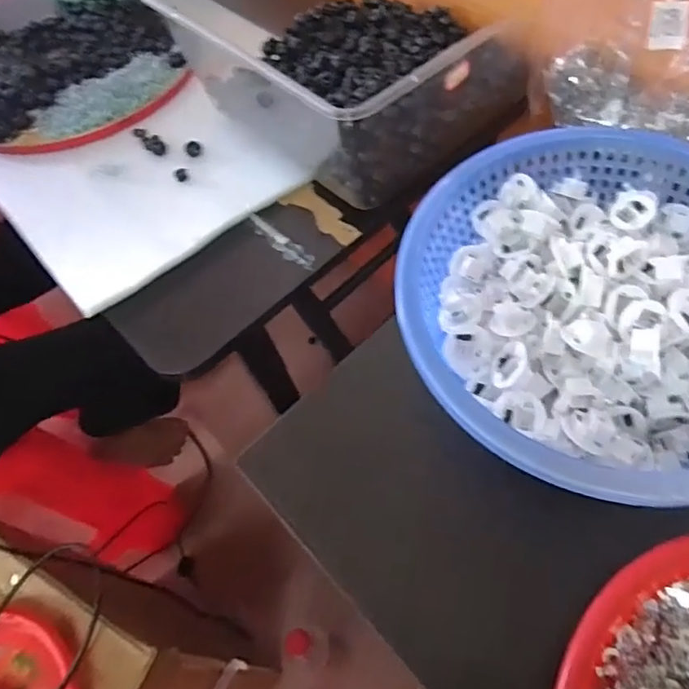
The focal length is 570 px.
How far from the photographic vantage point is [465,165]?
40.9 cm

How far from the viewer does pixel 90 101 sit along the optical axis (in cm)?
67.7

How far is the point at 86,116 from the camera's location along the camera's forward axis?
2.199 feet

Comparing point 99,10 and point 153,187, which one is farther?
point 99,10

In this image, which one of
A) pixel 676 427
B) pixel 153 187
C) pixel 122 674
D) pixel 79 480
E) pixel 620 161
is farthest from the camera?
pixel 79 480

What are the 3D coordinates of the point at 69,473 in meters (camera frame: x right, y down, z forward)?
(-0.427, 0.190, 1.044)

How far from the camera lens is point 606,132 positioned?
40.9cm

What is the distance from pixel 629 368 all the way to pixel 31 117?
2.289ft

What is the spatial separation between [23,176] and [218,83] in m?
0.221

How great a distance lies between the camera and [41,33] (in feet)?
2.491

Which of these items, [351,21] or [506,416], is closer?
[506,416]

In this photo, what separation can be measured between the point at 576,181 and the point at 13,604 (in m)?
0.730

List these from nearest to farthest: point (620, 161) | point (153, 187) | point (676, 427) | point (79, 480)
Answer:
point (676, 427) < point (620, 161) < point (153, 187) < point (79, 480)

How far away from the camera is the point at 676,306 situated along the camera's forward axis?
33.4 centimetres

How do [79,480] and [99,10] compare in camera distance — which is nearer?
[99,10]

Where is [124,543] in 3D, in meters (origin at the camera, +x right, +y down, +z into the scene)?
(-0.354, 0.317, 1.095)

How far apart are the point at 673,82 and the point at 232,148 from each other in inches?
17.61

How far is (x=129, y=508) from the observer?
3.828ft

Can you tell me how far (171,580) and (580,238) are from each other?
1.046 m

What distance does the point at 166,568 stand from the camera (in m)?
1.174

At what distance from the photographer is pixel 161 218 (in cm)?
57.0

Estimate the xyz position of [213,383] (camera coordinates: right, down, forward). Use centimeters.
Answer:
(-27.2, 6.9, 133.5)

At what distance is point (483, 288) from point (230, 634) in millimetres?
803
